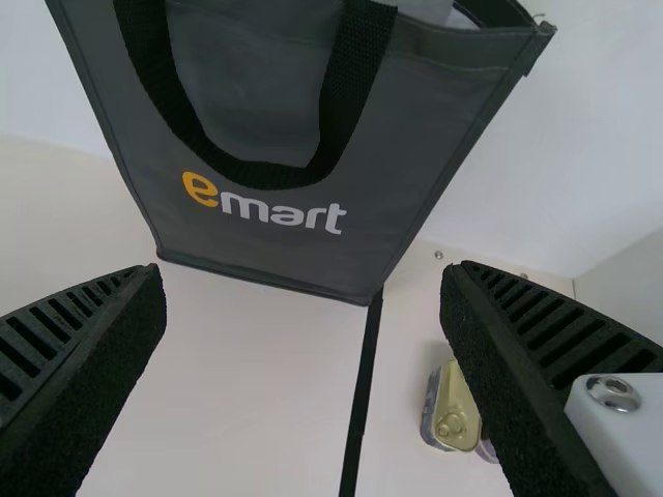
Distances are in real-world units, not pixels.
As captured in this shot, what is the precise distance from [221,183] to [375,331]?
30.2 cm

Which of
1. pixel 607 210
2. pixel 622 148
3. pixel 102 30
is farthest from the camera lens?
pixel 607 210

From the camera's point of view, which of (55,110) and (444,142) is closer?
(444,142)

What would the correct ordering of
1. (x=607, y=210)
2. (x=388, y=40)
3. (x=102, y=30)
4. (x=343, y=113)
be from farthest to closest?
(x=607, y=210)
(x=102, y=30)
(x=343, y=113)
(x=388, y=40)

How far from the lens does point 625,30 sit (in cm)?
32.9

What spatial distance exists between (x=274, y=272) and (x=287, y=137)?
0.258m

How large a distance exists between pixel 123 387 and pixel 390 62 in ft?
0.665

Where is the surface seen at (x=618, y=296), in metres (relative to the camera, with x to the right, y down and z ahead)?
(0.390, 0.066, 0.548)

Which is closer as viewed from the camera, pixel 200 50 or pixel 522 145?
pixel 200 50

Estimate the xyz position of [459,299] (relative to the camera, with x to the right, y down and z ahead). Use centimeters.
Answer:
(3.2, 1.3, 10.1)

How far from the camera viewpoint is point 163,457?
43.1cm

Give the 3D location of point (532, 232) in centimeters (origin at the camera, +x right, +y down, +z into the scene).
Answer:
(28.3, -2.2, 57.2)

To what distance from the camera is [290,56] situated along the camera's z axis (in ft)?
0.751

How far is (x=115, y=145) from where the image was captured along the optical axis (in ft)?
1.160

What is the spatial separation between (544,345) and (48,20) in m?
0.557

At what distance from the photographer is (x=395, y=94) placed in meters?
0.242

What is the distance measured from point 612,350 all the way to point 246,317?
0.481 m

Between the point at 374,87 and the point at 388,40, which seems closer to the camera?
the point at 388,40

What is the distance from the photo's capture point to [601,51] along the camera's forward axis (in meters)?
0.346

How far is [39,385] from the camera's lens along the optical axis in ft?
0.224

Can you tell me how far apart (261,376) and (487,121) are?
0.377m

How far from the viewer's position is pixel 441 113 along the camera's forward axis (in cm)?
25.5

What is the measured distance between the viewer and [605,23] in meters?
0.327
